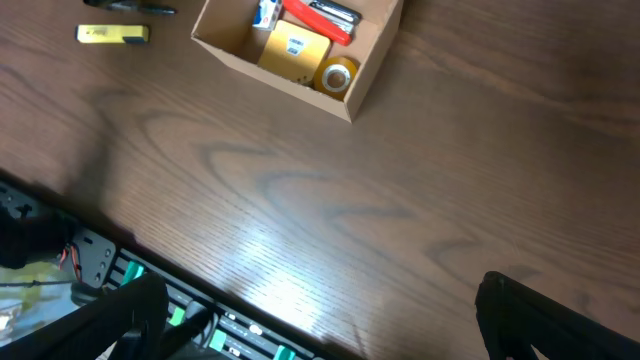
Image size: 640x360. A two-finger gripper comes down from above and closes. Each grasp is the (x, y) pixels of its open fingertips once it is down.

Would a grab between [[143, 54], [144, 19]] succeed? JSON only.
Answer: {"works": false, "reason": "off_balance"}

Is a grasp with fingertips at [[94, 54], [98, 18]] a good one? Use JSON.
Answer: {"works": true}

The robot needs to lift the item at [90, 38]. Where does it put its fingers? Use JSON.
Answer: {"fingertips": [[113, 51], [115, 22]]}

